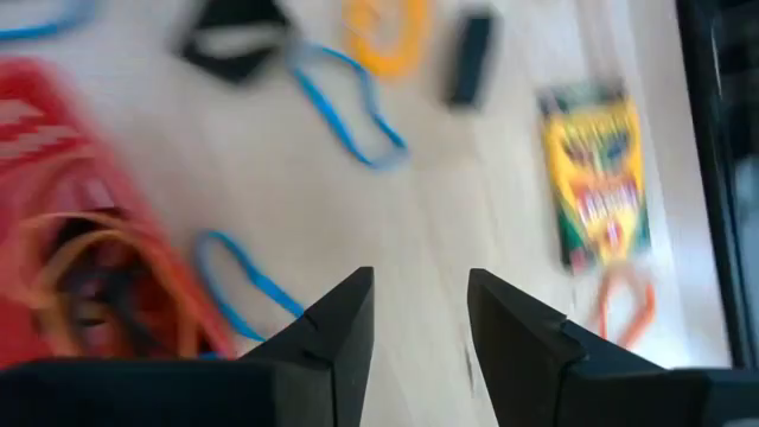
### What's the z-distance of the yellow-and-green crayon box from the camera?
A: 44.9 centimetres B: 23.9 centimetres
B

